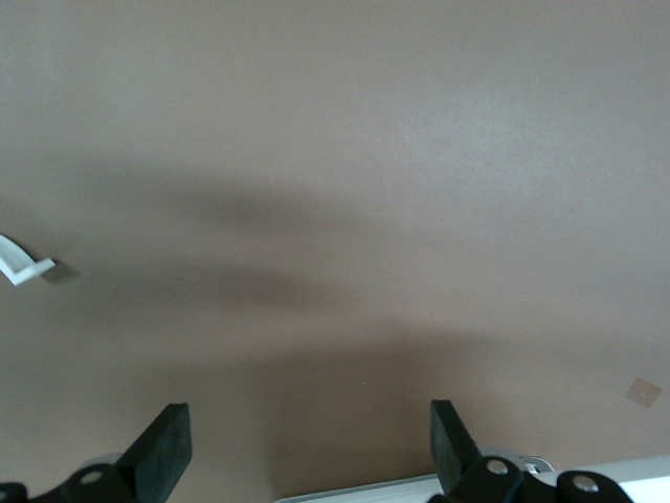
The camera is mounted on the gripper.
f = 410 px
To get the white clip straight ahead of the gripper, up or down in its camera view?
Looks like up.
fingertips to the white clip, forward component along the gripper's pointing direction only?
Looks like 19.2 cm.
Compared with the jaws, is the white clip on the left or the right?
I'd say left.
